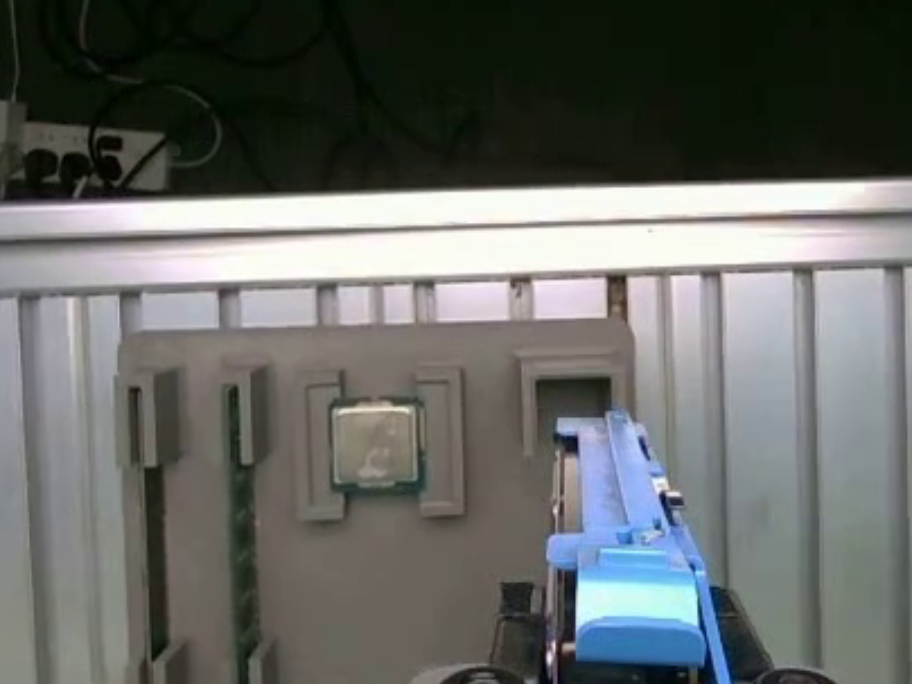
Relative to the small square silver chip, which way is the disk in the photo: right or left?
A: right
B: left
A
Vertically in the frame, which direction is the white plug strip from the disk: down or up?
A: up
B: down
A
Against the disk, is the white plug strip farther from or nearer to the camera? Select farther or closer.
A: farther
B: closer
A
Does the width of the small square silver chip fall short of 8 centimetres?
A: No
B: Yes
B
The white plug strip doesn't move. Which way, right or left, does the disk need to travel in the image to reach it?
A: right
B: left
B
